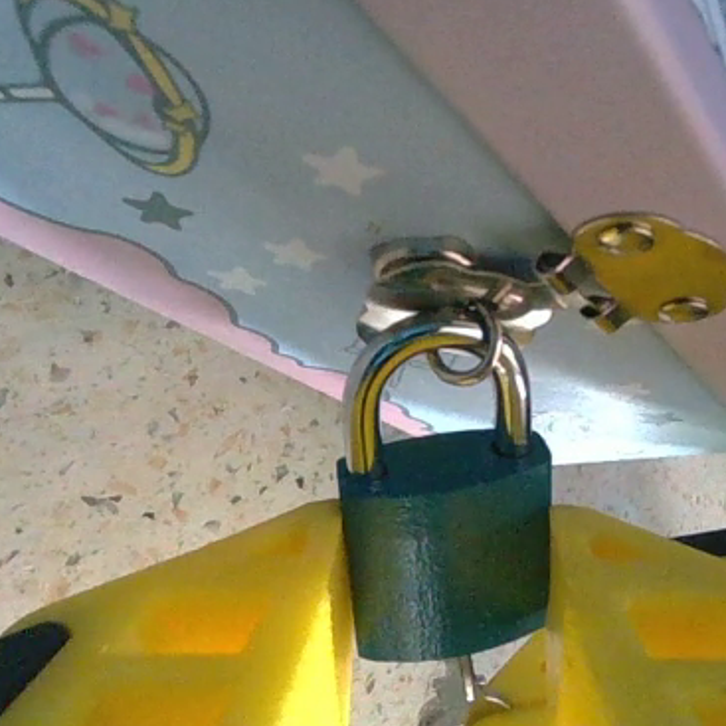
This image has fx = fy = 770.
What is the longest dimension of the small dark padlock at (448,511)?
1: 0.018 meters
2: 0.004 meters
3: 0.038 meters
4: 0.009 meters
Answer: 3
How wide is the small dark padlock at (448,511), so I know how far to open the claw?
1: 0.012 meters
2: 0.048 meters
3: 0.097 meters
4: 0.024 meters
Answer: 4
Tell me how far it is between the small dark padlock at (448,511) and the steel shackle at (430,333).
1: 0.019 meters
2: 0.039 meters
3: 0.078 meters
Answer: 1
